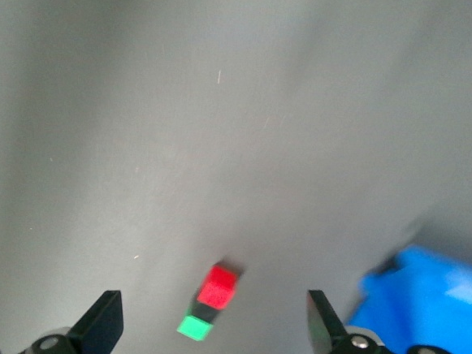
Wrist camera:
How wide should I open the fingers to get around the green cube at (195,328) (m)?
Around 0.039m across.

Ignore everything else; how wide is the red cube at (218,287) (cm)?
Best guess: 4.0cm.

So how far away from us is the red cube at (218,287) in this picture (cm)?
It's about 39.3cm away.

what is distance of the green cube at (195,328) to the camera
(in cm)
42.3cm from the camera.

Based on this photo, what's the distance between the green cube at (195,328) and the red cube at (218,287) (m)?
I get 0.078m.

